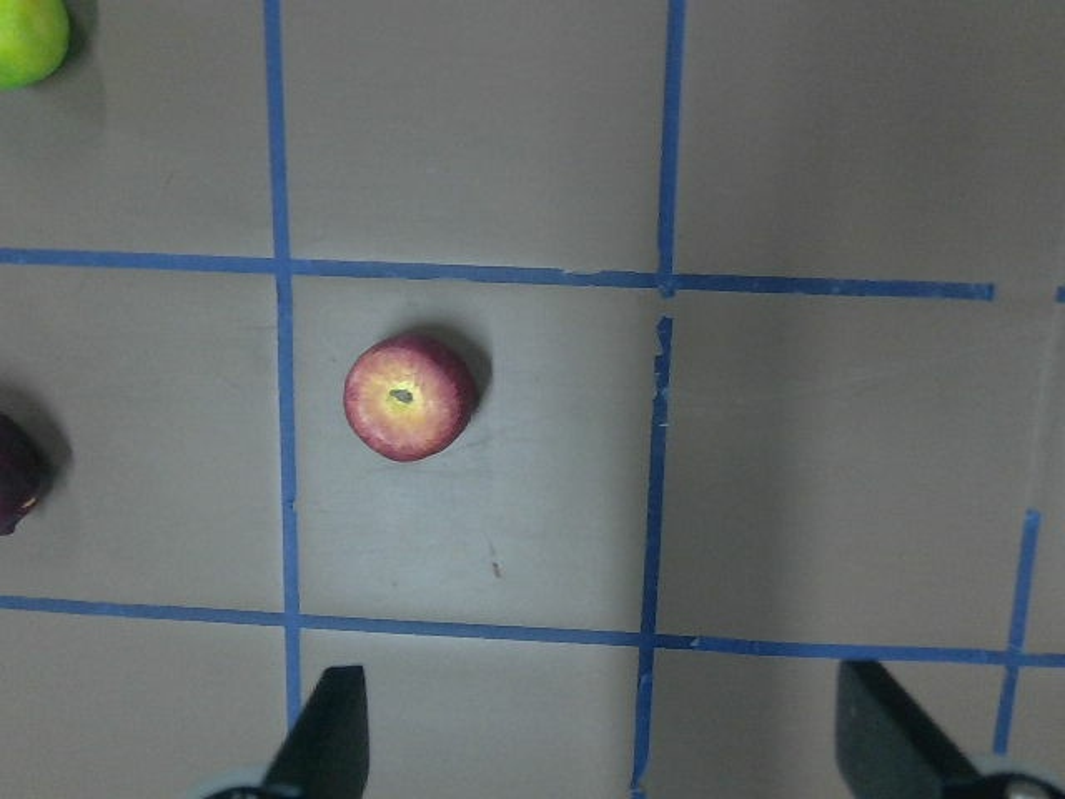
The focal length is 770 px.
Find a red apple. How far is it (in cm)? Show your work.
Location: (408, 387)
Opposite edges: (364, 441), (453, 351)
Apparent span = sqrt((453 - 364)**2 + (441 - 351)**2) = 127 px
Real span ~ 7.4 cm
Depth = focal length * real span / apparent span = 770 * 7.4 / 127 = 44.9 cm
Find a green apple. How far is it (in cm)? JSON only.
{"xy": [35, 25], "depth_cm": 42.1}
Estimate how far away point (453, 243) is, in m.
0.476
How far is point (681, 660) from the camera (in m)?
0.518
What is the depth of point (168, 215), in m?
0.480
